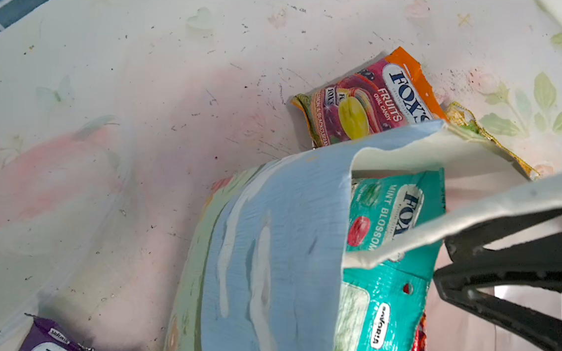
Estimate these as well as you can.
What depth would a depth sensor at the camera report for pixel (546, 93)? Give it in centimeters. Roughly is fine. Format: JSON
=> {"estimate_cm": 40}
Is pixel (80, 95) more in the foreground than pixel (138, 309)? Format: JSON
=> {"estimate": false}
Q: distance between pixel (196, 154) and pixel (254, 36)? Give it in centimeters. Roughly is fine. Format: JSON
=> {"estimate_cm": 16}
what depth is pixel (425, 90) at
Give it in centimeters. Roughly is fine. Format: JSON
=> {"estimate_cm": 38}
